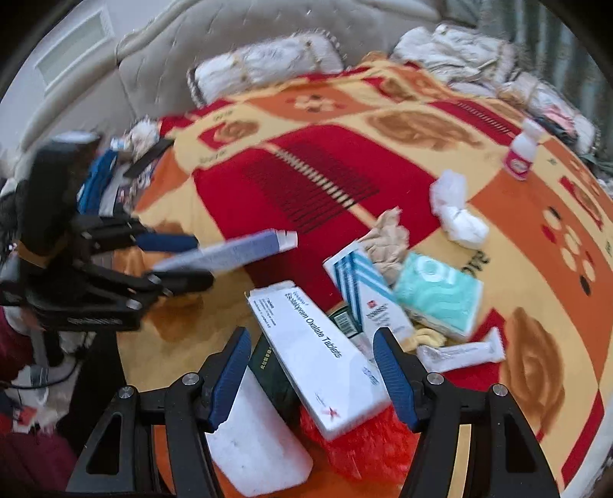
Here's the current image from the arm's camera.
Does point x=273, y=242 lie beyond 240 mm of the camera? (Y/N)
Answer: N
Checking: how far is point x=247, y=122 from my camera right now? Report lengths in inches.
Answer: About 18.5 in
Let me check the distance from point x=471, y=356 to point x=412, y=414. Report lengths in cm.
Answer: About 12.1 cm
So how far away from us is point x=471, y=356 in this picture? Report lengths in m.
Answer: About 0.140 m
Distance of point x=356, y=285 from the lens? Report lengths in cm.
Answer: About 14.5 cm
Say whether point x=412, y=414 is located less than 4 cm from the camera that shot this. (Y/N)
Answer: N
